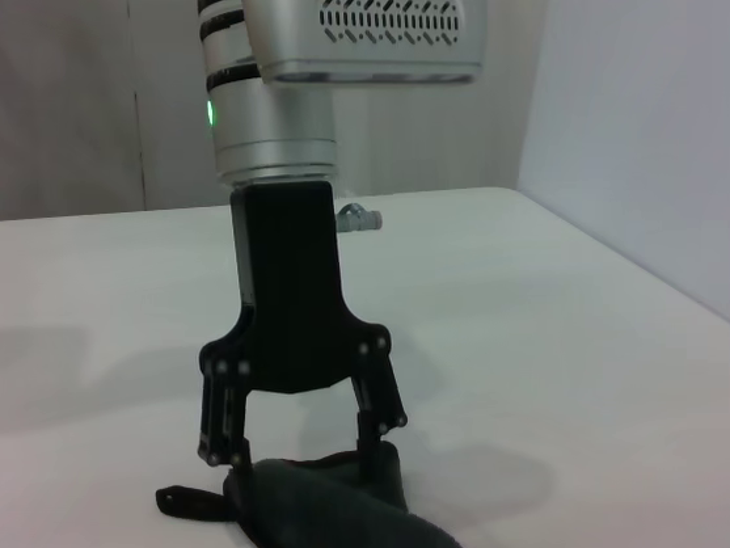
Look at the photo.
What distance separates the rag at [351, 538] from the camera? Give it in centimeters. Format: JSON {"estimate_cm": 35.5}
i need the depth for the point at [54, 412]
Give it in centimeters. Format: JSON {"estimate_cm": 47.3}
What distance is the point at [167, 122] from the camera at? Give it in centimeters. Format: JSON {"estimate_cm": 195.3}
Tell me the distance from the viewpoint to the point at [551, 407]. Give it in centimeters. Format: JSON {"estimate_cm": 51.4}
